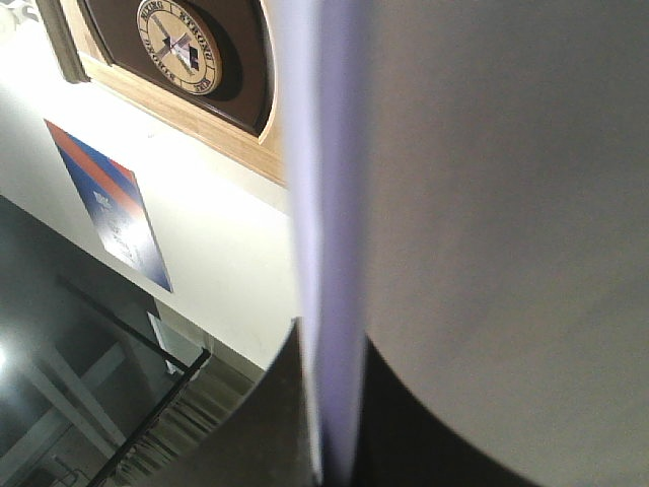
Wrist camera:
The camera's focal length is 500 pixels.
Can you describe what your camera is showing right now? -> A blurry pale purple strip and a large plain grey surface fill much of a tilted view, with a white wall, a wood-framed round emblem, a blue and orange poster and a dark railing on the left.
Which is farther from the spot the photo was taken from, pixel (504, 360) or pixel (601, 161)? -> pixel (601, 161)
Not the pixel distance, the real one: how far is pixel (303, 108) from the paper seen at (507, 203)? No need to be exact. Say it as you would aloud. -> sixteen centimetres
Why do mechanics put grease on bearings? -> Grease reduces friction and wear between the moving parts.
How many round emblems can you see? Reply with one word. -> One
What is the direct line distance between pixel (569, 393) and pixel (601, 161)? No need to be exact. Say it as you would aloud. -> seventeen centimetres
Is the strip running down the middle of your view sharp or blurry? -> Blurry and out of focus
